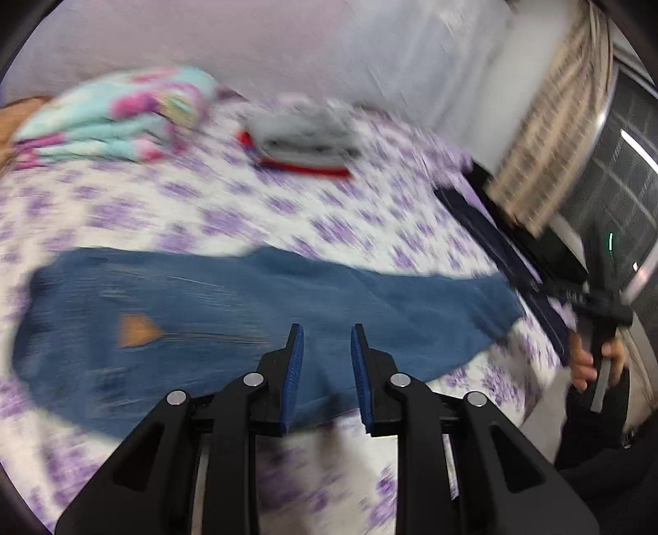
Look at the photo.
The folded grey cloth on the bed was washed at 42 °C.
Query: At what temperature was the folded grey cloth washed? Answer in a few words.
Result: 42 °C
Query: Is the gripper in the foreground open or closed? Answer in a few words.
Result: It is open
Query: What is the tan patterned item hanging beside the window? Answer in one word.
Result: Curtain
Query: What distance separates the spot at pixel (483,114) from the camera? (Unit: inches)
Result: roughly 32.2 in
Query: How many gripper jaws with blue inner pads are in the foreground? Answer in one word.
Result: Two
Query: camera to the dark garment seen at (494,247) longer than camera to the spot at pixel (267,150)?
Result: yes
